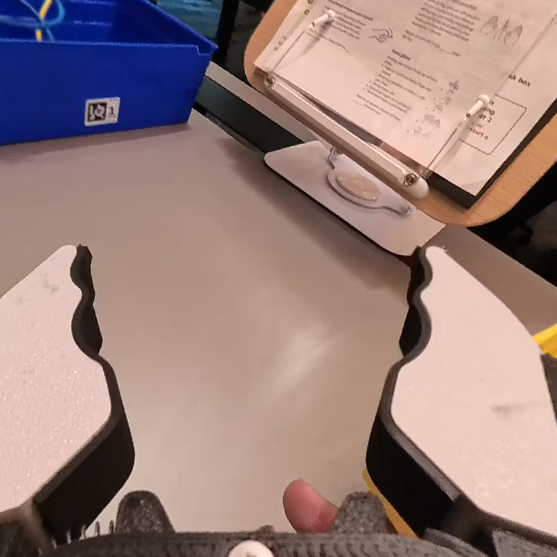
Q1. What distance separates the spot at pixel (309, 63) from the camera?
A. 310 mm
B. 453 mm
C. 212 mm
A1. B. 453 mm

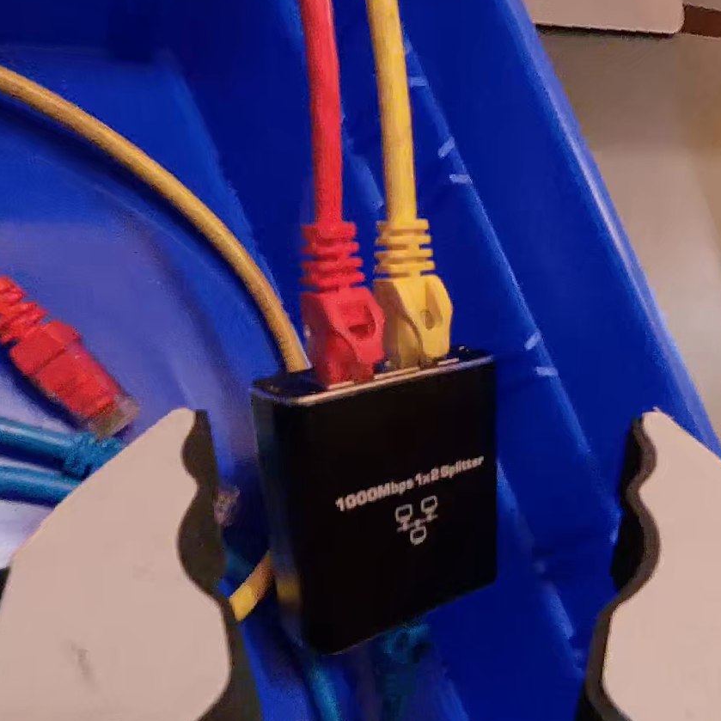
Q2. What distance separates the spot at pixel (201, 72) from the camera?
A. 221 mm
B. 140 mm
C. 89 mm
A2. A. 221 mm

